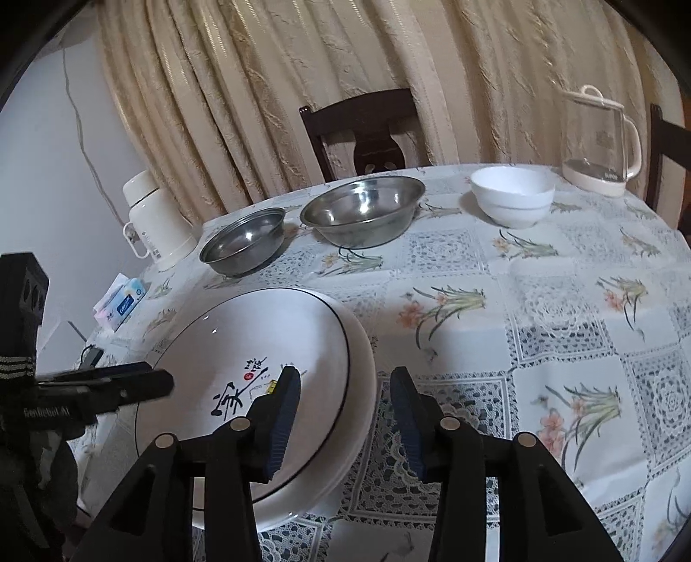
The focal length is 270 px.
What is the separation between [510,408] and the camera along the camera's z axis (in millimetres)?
136

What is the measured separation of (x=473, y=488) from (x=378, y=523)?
9.8 cm

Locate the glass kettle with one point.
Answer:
(600, 142)

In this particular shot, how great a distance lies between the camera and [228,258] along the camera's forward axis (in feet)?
1.028

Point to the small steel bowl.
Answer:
[242,246]

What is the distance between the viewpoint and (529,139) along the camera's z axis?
0.572m

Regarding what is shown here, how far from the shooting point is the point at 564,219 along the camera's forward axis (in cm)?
25.6

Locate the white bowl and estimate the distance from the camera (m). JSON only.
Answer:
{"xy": [511, 197], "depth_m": 0.231}

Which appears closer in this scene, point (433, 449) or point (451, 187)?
point (433, 449)

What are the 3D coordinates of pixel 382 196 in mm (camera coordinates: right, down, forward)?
(50, -154, 357)

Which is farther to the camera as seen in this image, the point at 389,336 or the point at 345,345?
the point at 389,336

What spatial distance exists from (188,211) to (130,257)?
35.3 centimetres

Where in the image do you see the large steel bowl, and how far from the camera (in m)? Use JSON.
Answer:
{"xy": [363, 212], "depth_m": 0.368}

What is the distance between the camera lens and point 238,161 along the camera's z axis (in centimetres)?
78.2

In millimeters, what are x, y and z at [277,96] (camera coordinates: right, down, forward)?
(-230, -677, 651)

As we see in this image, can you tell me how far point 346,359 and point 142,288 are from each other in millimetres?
564

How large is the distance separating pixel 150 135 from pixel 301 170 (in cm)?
75.3

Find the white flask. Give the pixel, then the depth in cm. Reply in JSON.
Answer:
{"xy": [150, 224], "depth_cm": 46.7}

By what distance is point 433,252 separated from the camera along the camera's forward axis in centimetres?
28.0

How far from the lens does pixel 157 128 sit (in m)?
0.732

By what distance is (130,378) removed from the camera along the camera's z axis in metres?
0.116

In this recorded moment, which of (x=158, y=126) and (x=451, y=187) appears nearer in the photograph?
(x=451, y=187)
